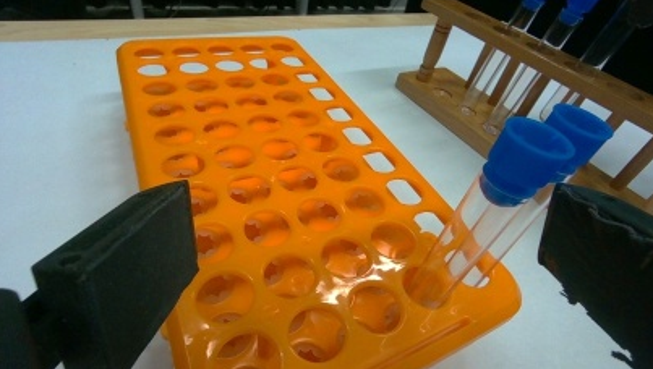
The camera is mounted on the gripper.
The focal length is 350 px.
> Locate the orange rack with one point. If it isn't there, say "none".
x=258, y=182
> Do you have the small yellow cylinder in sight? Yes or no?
no
